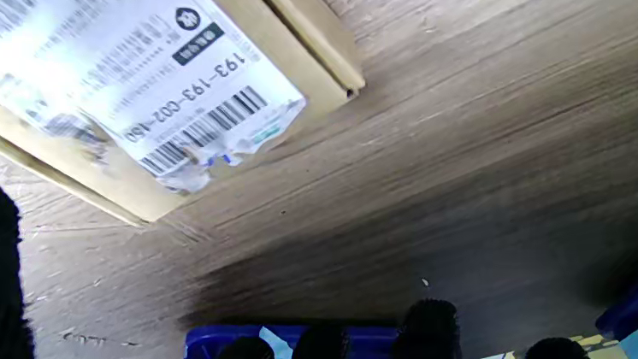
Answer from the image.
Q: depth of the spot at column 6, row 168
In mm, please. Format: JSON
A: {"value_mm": 207}
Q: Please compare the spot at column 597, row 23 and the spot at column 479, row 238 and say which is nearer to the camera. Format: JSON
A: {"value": "spot at column 597, row 23"}
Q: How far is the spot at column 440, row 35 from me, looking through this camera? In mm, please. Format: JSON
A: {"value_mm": 183}
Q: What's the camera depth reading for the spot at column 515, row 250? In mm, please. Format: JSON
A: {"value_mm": 303}
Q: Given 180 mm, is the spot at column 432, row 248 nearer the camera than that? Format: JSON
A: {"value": false}
